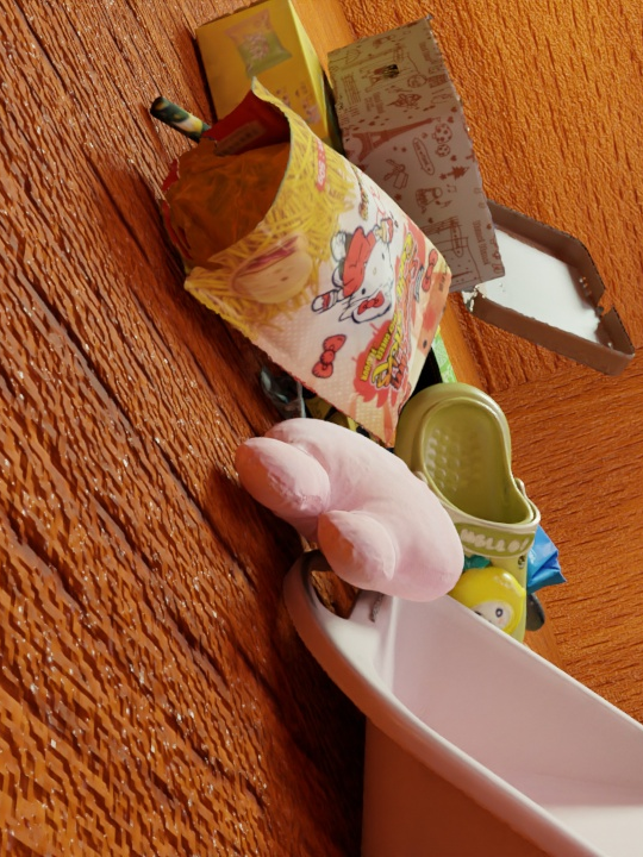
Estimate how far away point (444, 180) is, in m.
0.714
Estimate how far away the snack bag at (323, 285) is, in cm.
57.2
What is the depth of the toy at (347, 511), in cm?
52.5
